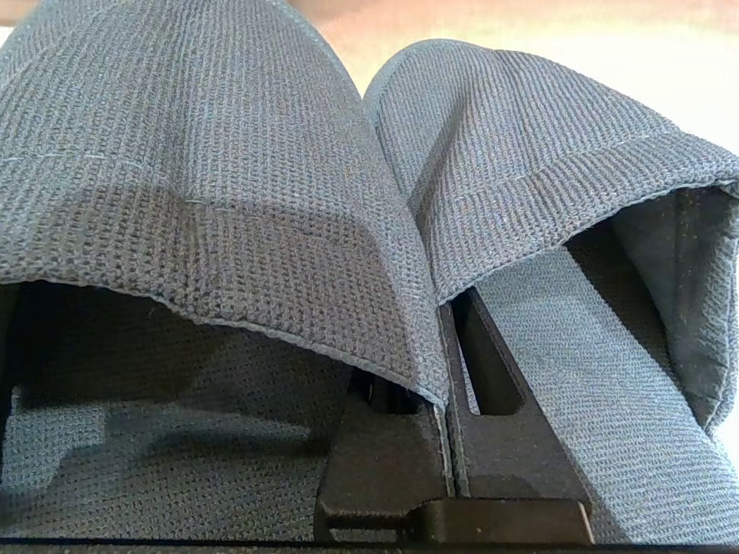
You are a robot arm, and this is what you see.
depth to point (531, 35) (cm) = 61
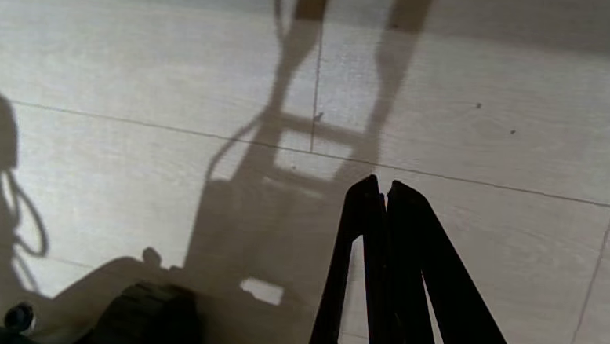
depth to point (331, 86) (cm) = 50
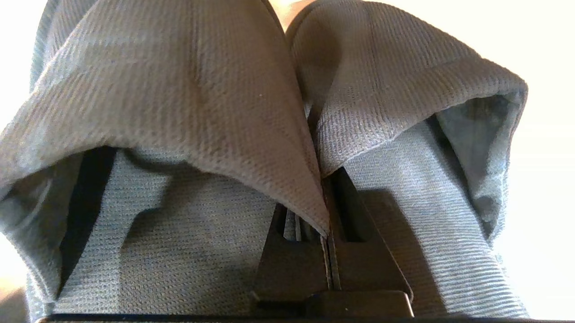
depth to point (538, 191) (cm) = 32
